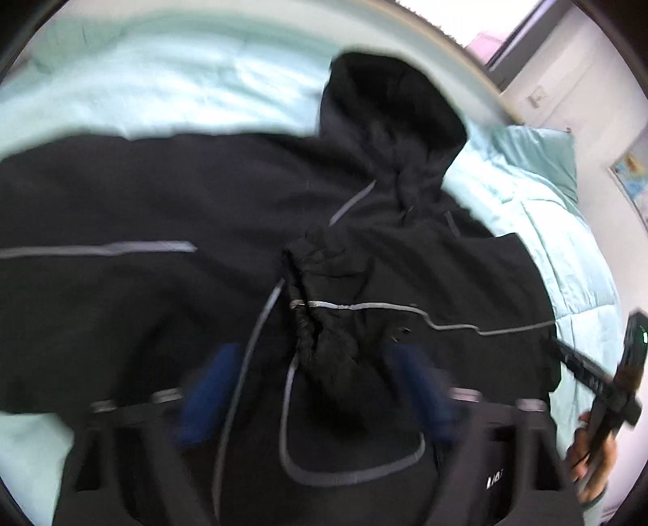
Distance of the folded sleeve @ x=405, y=324 from the lens (meters)? No need to be exact.
0.16

Range to the surface at x=408, y=138 (meters)? No need to be exact.
0.30

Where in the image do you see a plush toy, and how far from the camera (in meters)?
no plush toy in view

